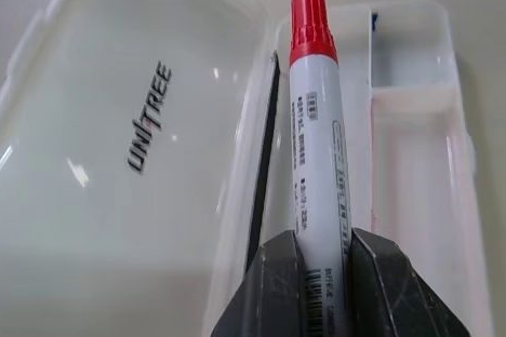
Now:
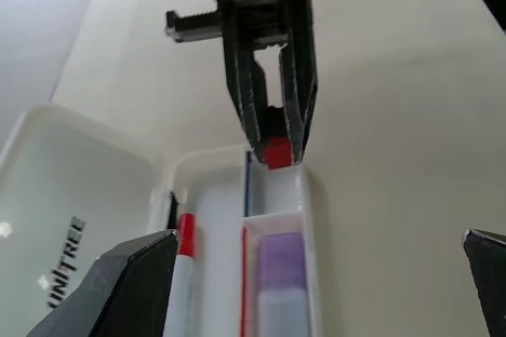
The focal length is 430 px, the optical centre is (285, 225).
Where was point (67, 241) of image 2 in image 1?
[151, 89]
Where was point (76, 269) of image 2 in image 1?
[160, 128]
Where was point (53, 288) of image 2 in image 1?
[134, 143]
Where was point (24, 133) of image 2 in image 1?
out of view
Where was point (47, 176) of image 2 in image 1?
[129, 1]
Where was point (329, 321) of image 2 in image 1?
[488, 226]
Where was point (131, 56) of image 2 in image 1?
out of view
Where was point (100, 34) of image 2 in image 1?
out of view
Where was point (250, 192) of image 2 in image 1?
[376, 62]
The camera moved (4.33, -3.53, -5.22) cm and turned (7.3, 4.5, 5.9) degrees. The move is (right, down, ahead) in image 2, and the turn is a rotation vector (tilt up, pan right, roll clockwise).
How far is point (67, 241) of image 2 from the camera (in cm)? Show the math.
Match in image 1: (151, 89)
Lens distortion: small
Corrected for the turn = (151, 89) rotated by (-7.3, -4.5, -5.9) degrees = (107, 160)
Parallax in y = 160 - 241 = -81 px
Pixels from centre = 160 - 225 = -65 px
Depth = (focal length × move down - pixels from centre × move ahead) / parallax = (430 × (-3.53) - (-65) × (-5.22)) / (-81) = (-1517.9 - 339.3) / (-81) = -1857.2 / (-81) = 22.9 cm
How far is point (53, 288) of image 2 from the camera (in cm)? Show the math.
Match in image 1: (134, 143)
Lens distortion: small
Corrected for the turn = (134, 143) rotated by (-7.3, -4.5, -5.9) degrees = (92, 215)
Parallax in y = 215 - 288 = -73 px
Pixels from centre = 215 - 225 = -10 px
Depth = (focal length × move down - pixels from centre × move ahead) / parallax = (430 × (-3.53) - (-10) × (-5.22)) / (-73) = (-1517.9 - 52.2) / (-73) = -1570.1 / (-73) = 21.5 cm
